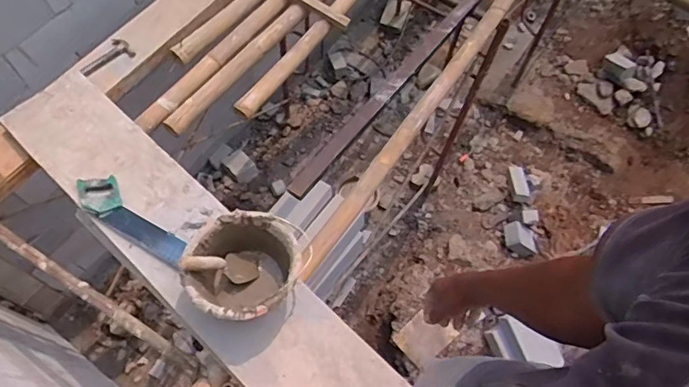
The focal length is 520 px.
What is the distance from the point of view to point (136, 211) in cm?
166.0

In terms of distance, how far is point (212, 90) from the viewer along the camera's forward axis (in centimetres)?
202.4

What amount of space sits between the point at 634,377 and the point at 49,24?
257.6 centimetres

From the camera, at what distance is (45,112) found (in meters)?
1.852

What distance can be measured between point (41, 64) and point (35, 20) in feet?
0.662

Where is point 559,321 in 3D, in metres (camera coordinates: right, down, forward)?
(0.218, 0.130, 0.523)

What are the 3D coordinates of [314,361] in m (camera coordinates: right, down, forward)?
(-0.086, 0.487, 1.495)

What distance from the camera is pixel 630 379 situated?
27.4 centimetres

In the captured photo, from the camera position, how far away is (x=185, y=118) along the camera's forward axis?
1971mm

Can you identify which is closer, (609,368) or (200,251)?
(609,368)

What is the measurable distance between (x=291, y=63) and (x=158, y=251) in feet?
3.177

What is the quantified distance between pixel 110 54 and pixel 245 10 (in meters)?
0.580

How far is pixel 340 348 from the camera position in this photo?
1.508 meters

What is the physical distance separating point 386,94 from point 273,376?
117.6cm

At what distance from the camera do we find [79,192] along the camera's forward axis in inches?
65.31

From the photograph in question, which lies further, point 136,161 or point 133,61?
point 133,61

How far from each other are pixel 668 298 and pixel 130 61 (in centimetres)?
214.3

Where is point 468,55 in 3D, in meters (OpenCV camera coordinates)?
(0.536, -0.596, 2.220)

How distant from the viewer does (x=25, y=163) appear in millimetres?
1822

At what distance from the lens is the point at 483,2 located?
2.408 m

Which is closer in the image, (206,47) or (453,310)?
(453,310)

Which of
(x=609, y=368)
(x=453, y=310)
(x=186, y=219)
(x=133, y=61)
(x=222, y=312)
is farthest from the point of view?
(x=133, y=61)

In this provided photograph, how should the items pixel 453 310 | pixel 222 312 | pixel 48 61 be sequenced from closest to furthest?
pixel 453 310, pixel 222 312, pixel 48 61
